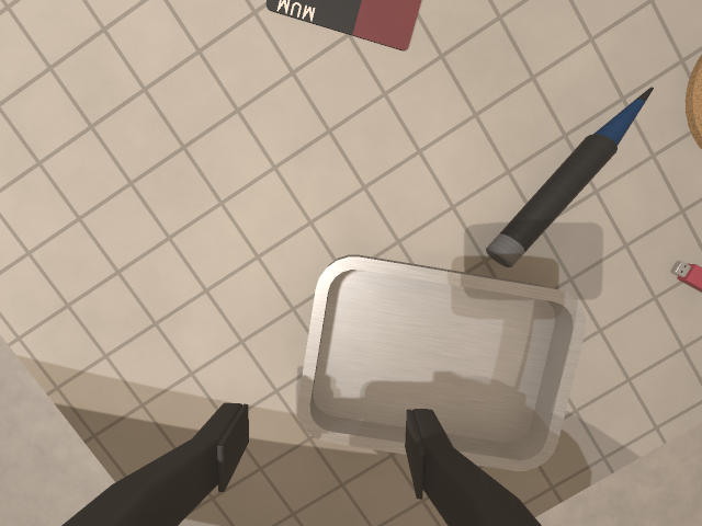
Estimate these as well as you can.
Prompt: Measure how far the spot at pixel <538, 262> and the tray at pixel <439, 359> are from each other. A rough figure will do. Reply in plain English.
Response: The direct distance between the spot at pixel <538, 262> and the tray at pixel <439, 359> works out to 9 centimeters.

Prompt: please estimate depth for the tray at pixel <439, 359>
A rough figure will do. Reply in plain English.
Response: The picture puts the tray at pixel <439, 359> at a depth of 19 centimeters.

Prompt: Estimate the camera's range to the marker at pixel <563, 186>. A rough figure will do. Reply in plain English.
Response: The distance between the lens and the marker at pixel <563, 186> is 17 centimeters.

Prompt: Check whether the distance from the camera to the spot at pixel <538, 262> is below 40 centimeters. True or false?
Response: true

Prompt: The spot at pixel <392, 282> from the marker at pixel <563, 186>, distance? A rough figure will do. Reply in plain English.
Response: The distance separating the spot at pixel <392, 282> and the marker at pixel <563, 186> is roughly 11 centimeters.

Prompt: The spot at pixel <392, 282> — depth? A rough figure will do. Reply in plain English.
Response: The camera is separated from the spot at pixel <392, 282> by 19 centimeters.

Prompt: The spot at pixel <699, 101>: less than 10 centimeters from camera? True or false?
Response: false

